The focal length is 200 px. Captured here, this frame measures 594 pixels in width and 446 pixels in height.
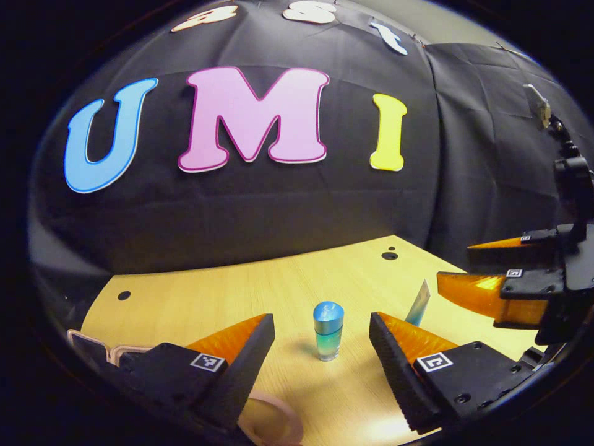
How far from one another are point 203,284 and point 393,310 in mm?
478

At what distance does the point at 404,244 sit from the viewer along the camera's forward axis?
2.147ft

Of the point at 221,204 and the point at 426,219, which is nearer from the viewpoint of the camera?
the point at 221,204

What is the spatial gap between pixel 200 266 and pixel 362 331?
479 mm

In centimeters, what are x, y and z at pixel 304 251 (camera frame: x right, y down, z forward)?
(2.3, 10.0, 62.3)

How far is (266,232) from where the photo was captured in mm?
557

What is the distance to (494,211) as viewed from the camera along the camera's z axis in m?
0.537

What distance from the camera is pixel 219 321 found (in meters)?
0.354

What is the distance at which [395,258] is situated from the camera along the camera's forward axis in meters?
0.564

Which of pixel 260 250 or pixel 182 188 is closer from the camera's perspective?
pixel 182 188

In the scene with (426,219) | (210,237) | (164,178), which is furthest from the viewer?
(426,219)

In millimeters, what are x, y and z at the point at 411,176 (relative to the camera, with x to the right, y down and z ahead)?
(422, -202, 645)

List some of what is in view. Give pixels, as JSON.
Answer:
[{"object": "loop handle", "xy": [273, 417]}]

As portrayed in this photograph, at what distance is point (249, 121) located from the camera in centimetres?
40.5

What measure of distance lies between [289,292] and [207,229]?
0.912ft

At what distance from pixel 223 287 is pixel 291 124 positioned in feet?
1.623

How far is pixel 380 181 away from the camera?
0.603 m

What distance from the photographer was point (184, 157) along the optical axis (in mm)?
390
